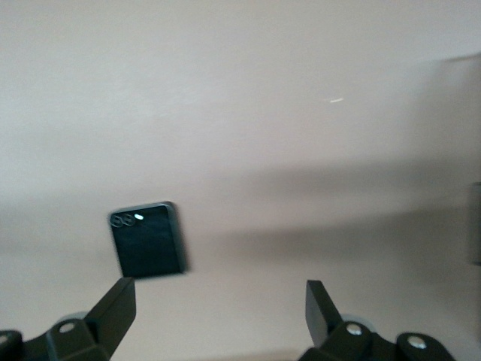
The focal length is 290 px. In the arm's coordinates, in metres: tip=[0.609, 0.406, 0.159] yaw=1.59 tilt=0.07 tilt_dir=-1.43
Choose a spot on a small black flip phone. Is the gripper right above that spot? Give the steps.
Small black flip phone: at (148, 241)
Spot straight below the gripper: (241, 218)
Error right in the image ~ -0.103 m
Error up in the image ~ -0.025 m
Image right, in the arm's axes = (cos(yaw), sin(yaw)) = (cos(1.59), sin(1.59)) = (-0.019, 1.000)
Image up, in the arm's axes = (-sin(yaw), cos(yaw)) = (-1.000, -0.019)
Move = error right * image right + error up * image up = -0.103 * (-0.019, 1.000) + (-0.025) * (-1.000, -0.019) = (0.027, -0.103) m
Target = tip + move = (0.609, 0.406) + (0.027, -0.103) = (0.636, 0.303) m
Length of the move = sqrt(0.027**2 + (-0.103)**2) = 0.106 m
Lined up (within 0.02 m)? 0.106 >= 0.02, so no
